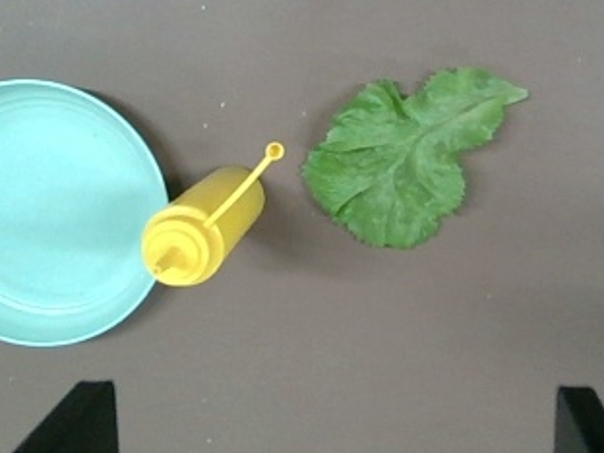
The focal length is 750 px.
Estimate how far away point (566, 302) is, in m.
0.574
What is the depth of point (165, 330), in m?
0.578
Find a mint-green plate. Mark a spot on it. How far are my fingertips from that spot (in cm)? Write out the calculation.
Where the fingertips would meet: at (342, 404), depth ≈ 16.4 cm
Mint-green plate: at (31, 186), depth ≈ 55.9 cm
Forward = object depth - fingertip depth = 55.9 - 16.4 = 39.5 cm
Right of the fingertips ≈ -25.9 cm
Down from the fingertips ≈ -1.8 cm
Straight-line distance = √(forward² + right² + down²) = √(39.5² + (-25.9)² + (-1.8)²) = 47.3 cm
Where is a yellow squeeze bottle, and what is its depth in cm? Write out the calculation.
Position in the image: (196, 233)
Edge pixels: (153, 275), (283, 145)
Size in the image = √((283 - 153)² + (275 - 145)²) = 184 px
Physical size ≈ 10.0 cm
Depth = focal length × physical size / size in the image = 750 × 10.0 / 184 = 40.8 cm
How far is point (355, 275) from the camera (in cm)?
57.2
